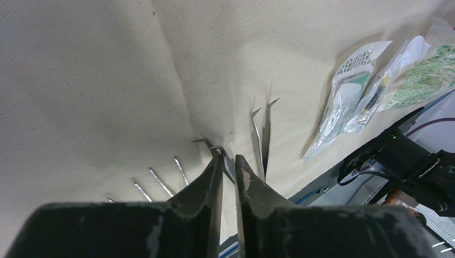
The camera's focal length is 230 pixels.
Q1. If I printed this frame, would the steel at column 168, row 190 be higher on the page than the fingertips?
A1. no

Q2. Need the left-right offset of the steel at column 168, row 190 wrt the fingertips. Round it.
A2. 4 cm to the left

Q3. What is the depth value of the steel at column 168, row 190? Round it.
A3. 15 cm

